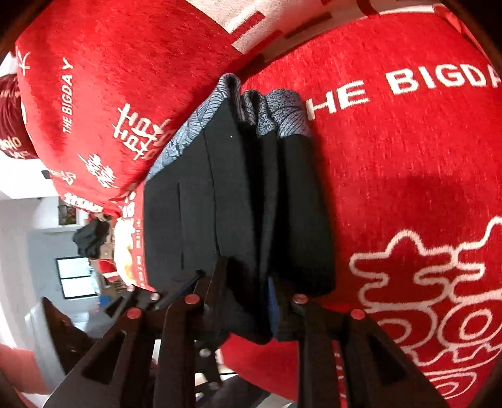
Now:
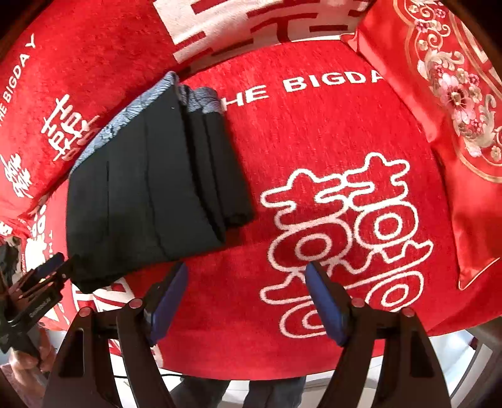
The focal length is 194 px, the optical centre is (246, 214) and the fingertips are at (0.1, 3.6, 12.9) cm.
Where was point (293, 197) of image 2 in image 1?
[388, 269]
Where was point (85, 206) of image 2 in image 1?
[161, 226]
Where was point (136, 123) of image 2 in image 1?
[199, 145]
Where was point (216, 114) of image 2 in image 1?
[298, 136]
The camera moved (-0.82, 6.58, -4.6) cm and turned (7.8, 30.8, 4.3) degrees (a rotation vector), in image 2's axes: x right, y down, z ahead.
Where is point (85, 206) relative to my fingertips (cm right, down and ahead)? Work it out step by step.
Match in image 1: (161, 226)
Lens distortion: too large to triangulate
Depth by eye ≈ 17.5 cm
Right of the camera ≈ -19.5 cm
Down from the camera ≈ -0.9 cm
From the fingertips = (right, down, depth) - fingertips = (-19.5, -0.9, 17.5) - (0.1, 3.6, 12.9) = (-19.6, -4.5, 4.6) cm
If I closed now, would that point be between the fingertips? no
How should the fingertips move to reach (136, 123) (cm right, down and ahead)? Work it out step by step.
Match in image 1: (199, 145)
Lens distortion: too large to triangulate
Depth by eye ≈ 17.0 cm
Right of the camera ≈ -11.9 cm
Down from the camera ≈ -9.9 cm
From the fingertips = (right, down, depth) - fingertips = (-11.9, -9.9, 17.0) - (0.1, 3.6, 12.9) = (-12.0, -13.5, 4.1) cm
If I closed now, would that point be between the fingertips? no
